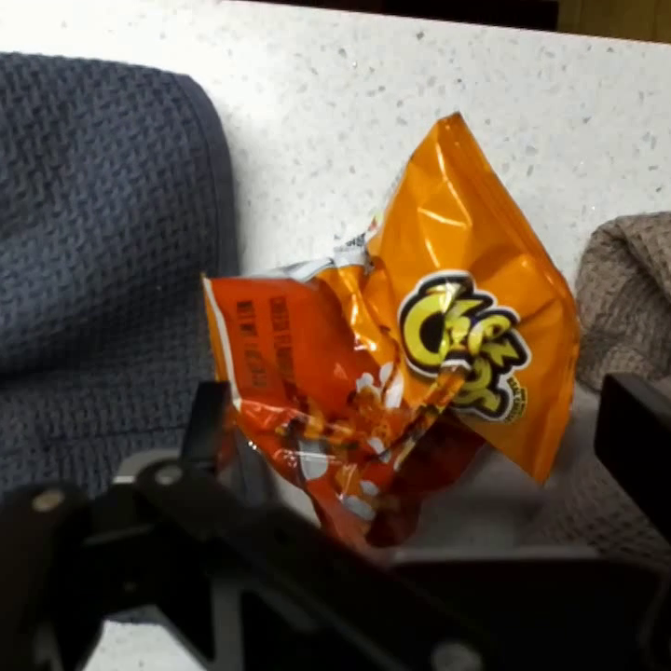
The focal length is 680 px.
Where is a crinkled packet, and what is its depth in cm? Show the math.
Location: (395, 346)
Endpoints: (258, 448), (550, 263)
Apparent size = √((550 − 258)² + (448 − 263)²) = 346 px
Actual size ≈ 10.2 cm
Distance = focal length × actual size ÷ apparent size = 680 × 10.2 ÷ 346 = 20.0 cm
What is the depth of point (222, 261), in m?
0.22
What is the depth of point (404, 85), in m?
0.23
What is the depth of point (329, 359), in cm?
19.8
